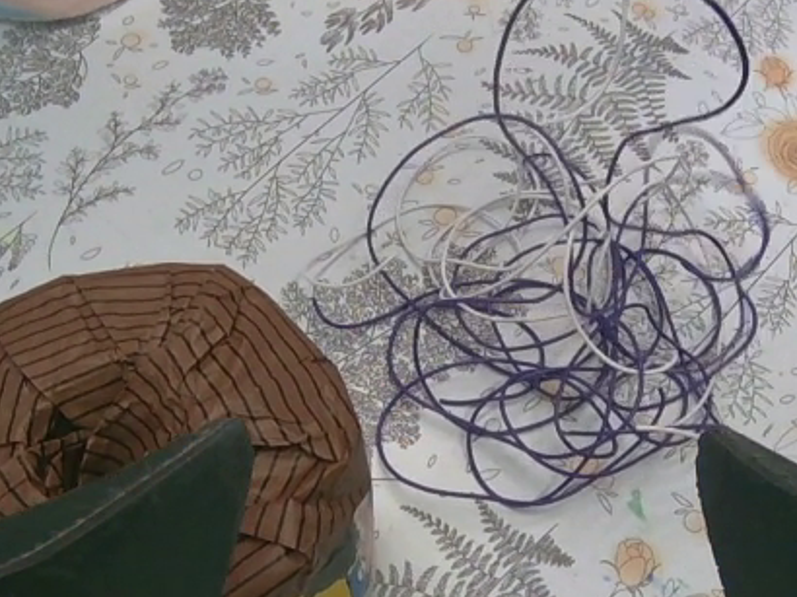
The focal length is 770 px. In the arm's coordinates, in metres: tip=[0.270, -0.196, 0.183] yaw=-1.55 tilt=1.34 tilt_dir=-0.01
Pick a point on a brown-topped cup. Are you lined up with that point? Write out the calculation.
Brown-topped cup: at (125, 399)
Going straight down, the gripper lands at: (425, 579)
Error right in the image ~ -0.083 m
Error up in the image ~ 0.021 m
Image right, in the arm's axes = (cos(yaw), sin(yaw)) = (cos(-1.55), sin(-1.55)) = (0.021, -1.000)
Image up, in the arm's axes = (-sin(yaw), cos(yaw)) = (1.000, 0.021)
Move = error right * image right + error up * image up = -0.083 * (0.021, -1.000) + 0.021 * (1.000, 0.021) = (0.019, 0.083) m
New position = tip + move = (0.270, -0.196) + (0.019, 0.083) = (0.289, -0.113) m
Length of the move = sqrt(0.019**2 + 0.083**2) = 0.085 m
Lined up (within 0.02 m)? 0.085 >= 0.02, so no
